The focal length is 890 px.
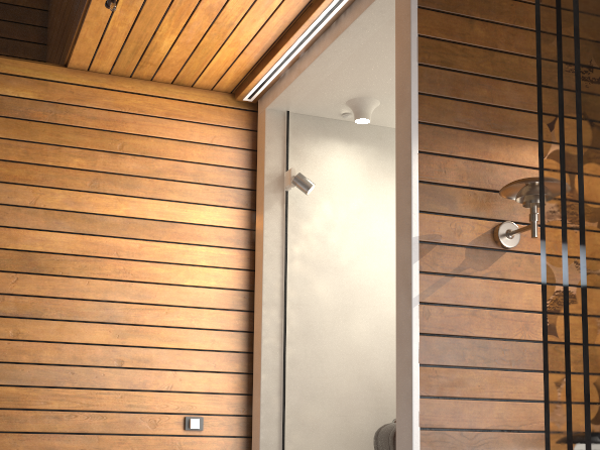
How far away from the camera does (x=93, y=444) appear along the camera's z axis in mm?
5145

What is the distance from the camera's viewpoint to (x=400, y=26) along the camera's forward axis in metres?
4.22

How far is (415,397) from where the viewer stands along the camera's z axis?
3.74m

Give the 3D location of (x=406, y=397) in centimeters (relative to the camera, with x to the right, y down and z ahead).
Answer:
(46, 73, 377)

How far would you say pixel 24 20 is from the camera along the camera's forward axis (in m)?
6.79

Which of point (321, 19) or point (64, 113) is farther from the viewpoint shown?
point (64, 113)

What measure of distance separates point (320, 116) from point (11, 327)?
2.40m

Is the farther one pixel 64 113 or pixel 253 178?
pixel 253 178

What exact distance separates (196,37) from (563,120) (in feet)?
13.3

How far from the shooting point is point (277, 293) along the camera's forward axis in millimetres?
5623

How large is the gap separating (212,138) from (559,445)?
187 inches

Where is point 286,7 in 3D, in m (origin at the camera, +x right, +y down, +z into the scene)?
(-0.07, -1.14, 4.88)

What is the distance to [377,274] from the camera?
5.92m

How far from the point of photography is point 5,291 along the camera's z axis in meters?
5.15

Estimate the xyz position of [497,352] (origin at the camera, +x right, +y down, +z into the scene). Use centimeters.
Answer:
(87, 56, 394)

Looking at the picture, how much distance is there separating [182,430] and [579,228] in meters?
4.38

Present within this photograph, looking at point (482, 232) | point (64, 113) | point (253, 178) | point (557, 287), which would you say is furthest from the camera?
point (253, 178)

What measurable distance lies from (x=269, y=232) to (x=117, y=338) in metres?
1.17

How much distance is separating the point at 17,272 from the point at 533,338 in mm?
2981

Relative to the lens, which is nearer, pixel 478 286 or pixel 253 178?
pixel 478 286

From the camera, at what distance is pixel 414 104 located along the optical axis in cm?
405

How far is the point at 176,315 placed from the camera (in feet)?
18.1

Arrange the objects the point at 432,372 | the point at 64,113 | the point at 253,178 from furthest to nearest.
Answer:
the point at 253,178 → the point at 64,113 → the point at 432,372
